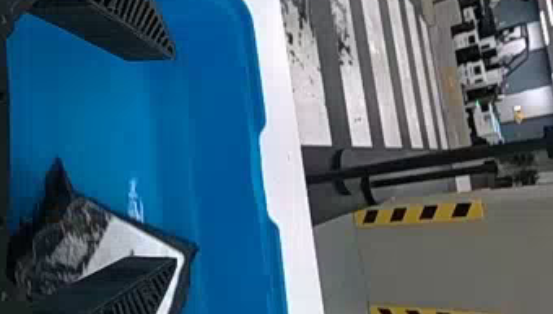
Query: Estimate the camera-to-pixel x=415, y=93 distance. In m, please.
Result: 4.34 m
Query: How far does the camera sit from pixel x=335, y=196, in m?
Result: 2.23 m
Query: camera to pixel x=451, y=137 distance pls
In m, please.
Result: 6.01 m
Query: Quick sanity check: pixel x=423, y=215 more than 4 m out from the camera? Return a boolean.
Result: false
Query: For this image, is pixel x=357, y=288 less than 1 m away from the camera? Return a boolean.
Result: false
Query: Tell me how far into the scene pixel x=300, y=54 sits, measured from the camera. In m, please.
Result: 2.12 m
